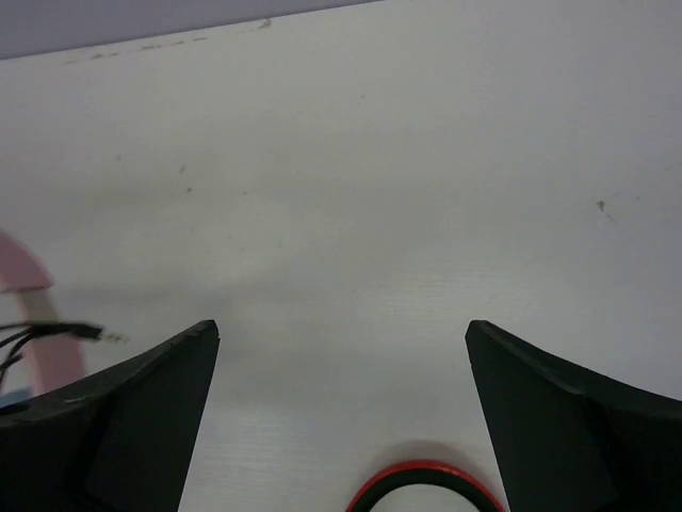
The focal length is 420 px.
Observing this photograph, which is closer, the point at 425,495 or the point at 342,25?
the point at 425,495

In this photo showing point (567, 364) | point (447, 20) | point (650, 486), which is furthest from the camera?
point (447, 20)

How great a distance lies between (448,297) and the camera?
0.397 metres

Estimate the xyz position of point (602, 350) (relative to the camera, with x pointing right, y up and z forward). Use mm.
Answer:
(224, -80, 363)

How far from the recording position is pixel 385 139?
434mm

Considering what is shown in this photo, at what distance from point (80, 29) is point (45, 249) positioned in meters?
0.271

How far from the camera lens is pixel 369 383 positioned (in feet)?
1.305

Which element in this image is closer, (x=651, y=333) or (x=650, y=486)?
(x=650, y=486)

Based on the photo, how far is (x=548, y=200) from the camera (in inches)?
15.47

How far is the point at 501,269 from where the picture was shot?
391 mm

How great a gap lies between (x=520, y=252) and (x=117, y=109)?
0.490 metres

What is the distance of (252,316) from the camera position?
431 millimetres

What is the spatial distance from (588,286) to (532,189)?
102mm

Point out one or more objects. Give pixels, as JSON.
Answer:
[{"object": "plug", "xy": [80, 331]}]

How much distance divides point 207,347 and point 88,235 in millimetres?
437

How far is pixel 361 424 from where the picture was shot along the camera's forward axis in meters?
0.393

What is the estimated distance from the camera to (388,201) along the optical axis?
0.423m

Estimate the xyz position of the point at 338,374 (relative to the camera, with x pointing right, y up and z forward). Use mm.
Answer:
(-8, -112, 405)
